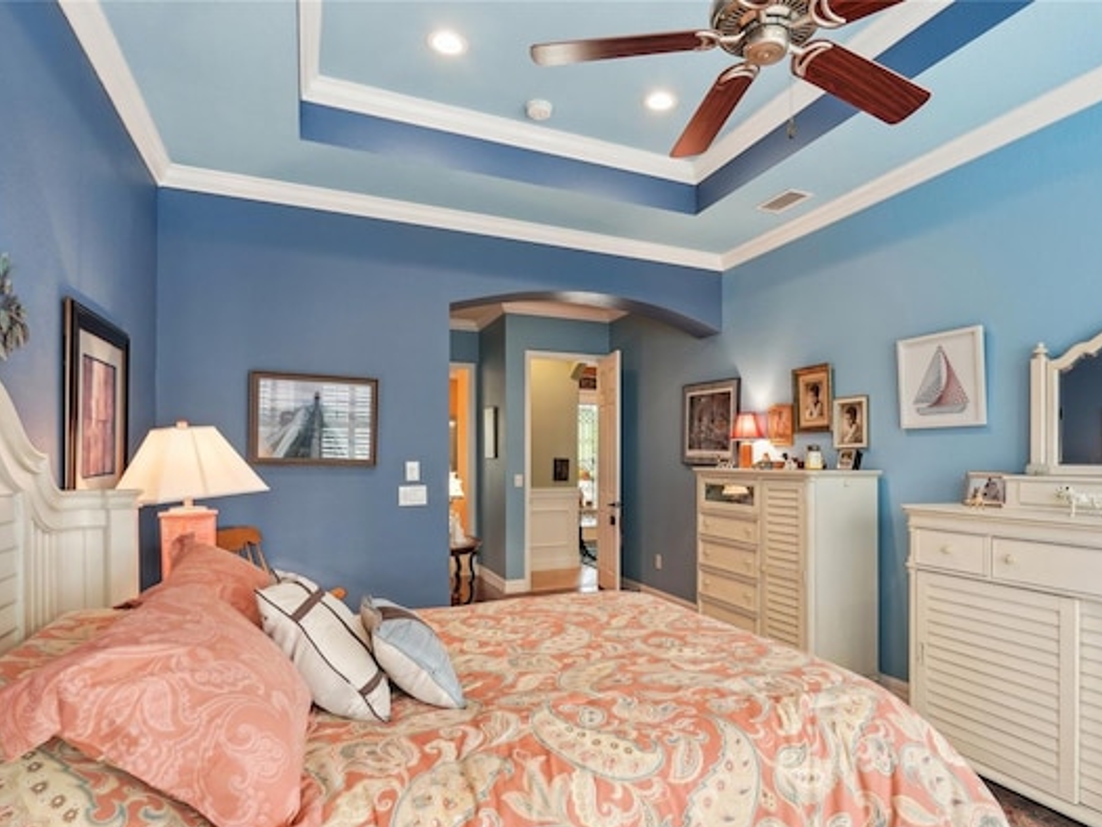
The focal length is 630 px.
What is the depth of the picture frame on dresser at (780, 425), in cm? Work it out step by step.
Edges: (779, 403), (781, 446)
Real size ≈ 29.7 cm
Apparent size = √((781 - 779)² + (446 - 403)²) = 43 px
Depth = focal length · real size / apparent size = 630 · 29.7 / 43 = 435.1 cm
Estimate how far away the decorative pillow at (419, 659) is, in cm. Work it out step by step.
Edges: (372, 597), (448, 709)
Real size ≈ 32.7 cm
Apparent size = √((448 - 372)² + (709 - 597)²) = 135 px
Depth = focal length · real size / apparent size = 630 · 32.7 / 135 = 152.6 cm
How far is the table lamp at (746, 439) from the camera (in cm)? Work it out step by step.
Edges: (745, 411), (750, 468)
Real size ≈ 39.6 cm
Apparent size = √((750 - 745)² + (468 - 411)²) = 57 px
Depth = focal length · real size / apparent size = 630 · 39.6 / 57 = 437.7 cm
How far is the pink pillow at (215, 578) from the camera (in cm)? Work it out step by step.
Edges: (137, 599), (260, 619)
Real size ≈ 32.6 cm
Apparent size = √((260 - 137)² + (619 - 599)²) = 125 px
Depth = focal length · real size / apparent size = 630 · 32.6 / 125 = 164.3 cm
